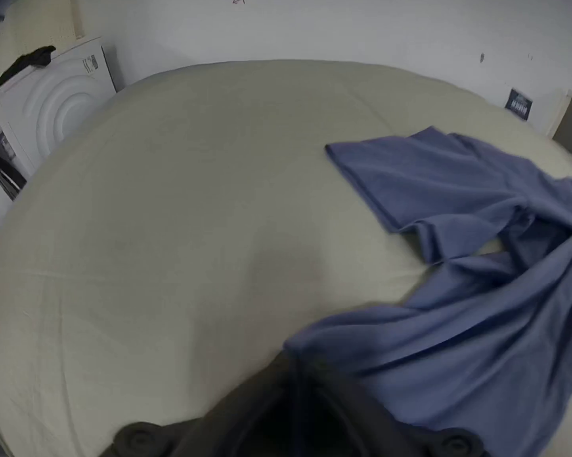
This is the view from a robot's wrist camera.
(1) How far into the scene is the spot at (389,315), counting from the camera?
a: 71.7 cm
b: 39.3 cm
c: 11.8 cm
d: 21.6 cm
Solution: c
(2) How far into the scene is the spot at (208,180), counting from the camera?
a: 67.3 cm
b: 10.6 cm
c: 19.6 cm
d: 36.3 cm
Solution: c
(3) How far into the scene is the spot at (364,114), counting from the camera?
a: 28.0 cm
b: 60.3 cm
Solution: a
(4) How far into the scene is the spot at (384,227), counting from the camera?
a: 27.4 cm
b: 15.7 cm
c: 9.0 cm
d: 5.1 cm
Solution: b
(5) How far into the scene is the spot at (180,266), counting from the camera?
a: 6.6 cm
b: 14.1 cm
Solution: b
